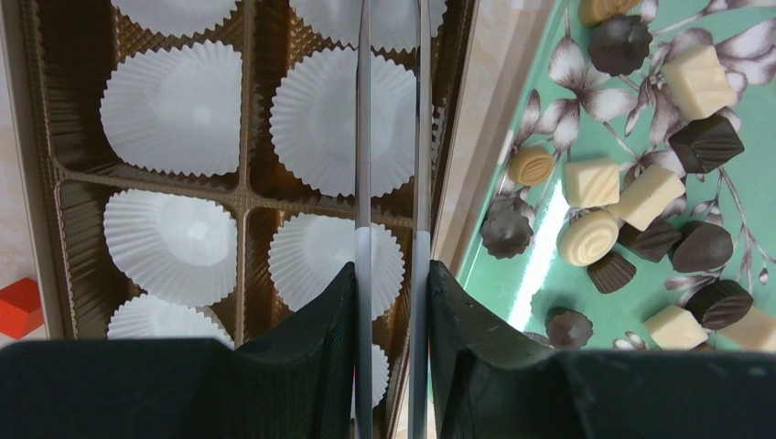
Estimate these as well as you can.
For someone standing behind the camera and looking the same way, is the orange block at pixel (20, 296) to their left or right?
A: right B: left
B: left
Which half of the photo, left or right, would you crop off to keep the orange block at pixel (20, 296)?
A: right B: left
A: right
